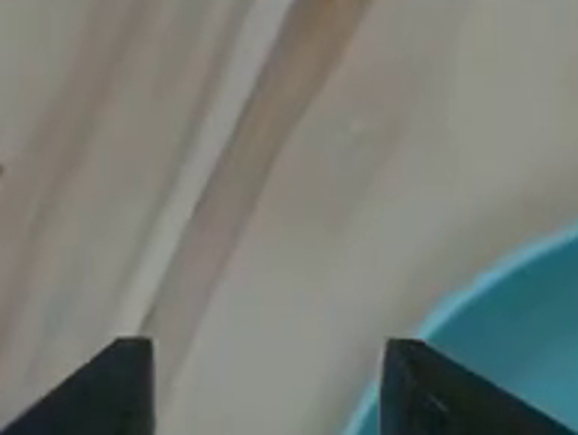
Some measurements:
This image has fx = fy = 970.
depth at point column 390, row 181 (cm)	22.9
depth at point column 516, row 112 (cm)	22.8
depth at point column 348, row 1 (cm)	22.1
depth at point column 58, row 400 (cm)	8.6
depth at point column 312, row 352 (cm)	23.4
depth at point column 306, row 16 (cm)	22.1
